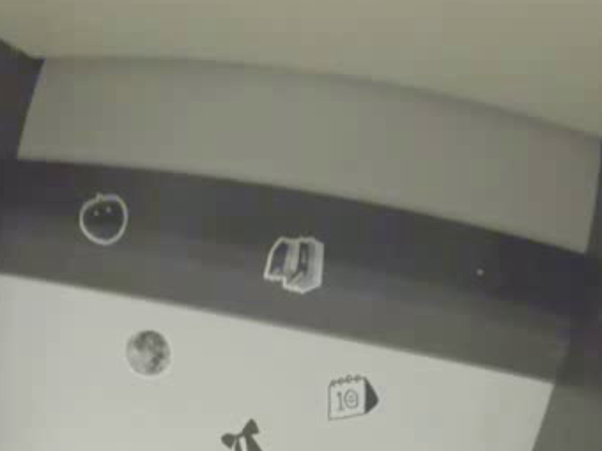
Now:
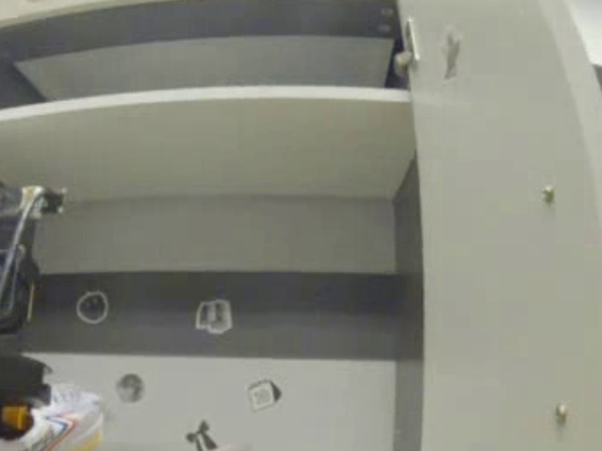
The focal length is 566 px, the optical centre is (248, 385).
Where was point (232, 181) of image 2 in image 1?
[363, 55]
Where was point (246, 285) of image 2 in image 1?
[351, 224]
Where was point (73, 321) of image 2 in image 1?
[71, 235]
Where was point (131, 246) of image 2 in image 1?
[178, 135]
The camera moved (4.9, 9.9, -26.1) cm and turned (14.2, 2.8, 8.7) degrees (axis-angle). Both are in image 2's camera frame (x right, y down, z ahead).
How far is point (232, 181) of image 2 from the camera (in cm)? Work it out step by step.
In image 1: (363, 55)
Lens distortion: too large to triangulate
Depth by eye ≈ 66.5 cm
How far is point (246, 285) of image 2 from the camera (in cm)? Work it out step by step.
In image 1: (351, 224)
Lens distortion: too large to triangulate
Depth by eye ≈ 71.4 cm
